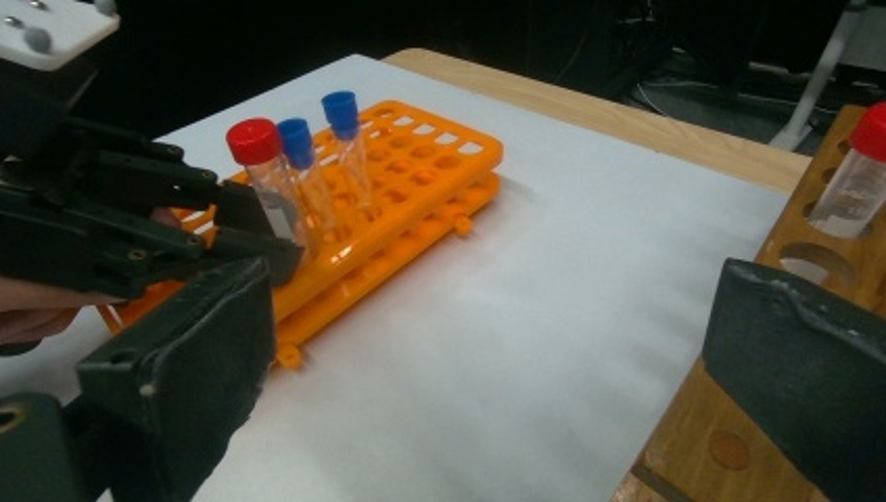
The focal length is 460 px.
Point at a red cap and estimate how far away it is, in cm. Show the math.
Position in the image: (253, 137)
Opposite edges: (230, 150), (277, 134)
Span in the image = √((277 − 230)² + (150 − 134)²) = 50 px
Real span ≈ 2.0 cm
Depth = focal length × real span ÷ span in the image = 460 × 2.0 ÷ 50 = 18.4 cm
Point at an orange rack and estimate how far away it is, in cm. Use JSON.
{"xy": [431, 160], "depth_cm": 29.7}
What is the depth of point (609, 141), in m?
0.39
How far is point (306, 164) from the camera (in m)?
0.21
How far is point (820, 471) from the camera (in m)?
0.07
